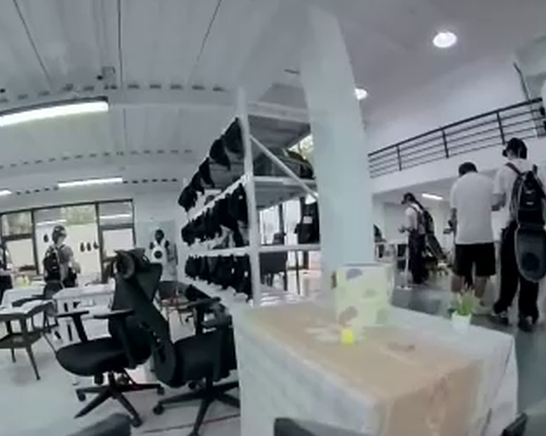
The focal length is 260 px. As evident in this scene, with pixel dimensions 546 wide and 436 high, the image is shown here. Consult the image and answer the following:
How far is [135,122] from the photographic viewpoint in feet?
10.65

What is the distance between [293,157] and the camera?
6.004 feet

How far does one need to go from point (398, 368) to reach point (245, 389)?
66.1cm

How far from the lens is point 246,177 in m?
1.58

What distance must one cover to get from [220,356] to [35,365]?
1927 mm

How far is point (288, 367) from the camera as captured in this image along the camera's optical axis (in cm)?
59.5

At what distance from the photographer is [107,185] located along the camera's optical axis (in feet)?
13.83

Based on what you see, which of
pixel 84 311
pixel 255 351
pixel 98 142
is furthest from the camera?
pixel 98 142

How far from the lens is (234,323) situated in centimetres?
100.3

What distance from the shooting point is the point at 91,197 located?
13.219 ft

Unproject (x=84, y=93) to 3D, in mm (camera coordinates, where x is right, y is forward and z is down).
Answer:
(-1847, 2318, -1443)

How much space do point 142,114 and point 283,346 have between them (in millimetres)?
3409

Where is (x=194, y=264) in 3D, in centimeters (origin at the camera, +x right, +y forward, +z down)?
(-84.5, 275.6, 48.7)

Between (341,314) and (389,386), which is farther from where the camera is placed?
(341,314)

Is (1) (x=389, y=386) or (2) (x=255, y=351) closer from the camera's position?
(1) (x=389, y=386)

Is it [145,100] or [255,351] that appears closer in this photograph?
[255,351]

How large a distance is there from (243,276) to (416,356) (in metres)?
1.12

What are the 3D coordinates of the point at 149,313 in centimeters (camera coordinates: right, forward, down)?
(-62.0, 116.8, 46.9)

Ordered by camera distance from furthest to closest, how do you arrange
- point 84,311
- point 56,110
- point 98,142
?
point 98,142
point 56,110
point 84,311

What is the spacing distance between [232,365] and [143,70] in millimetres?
2735

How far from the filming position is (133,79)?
7.979 ft

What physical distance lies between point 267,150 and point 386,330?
1.22 metres

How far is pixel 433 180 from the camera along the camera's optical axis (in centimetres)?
608.5
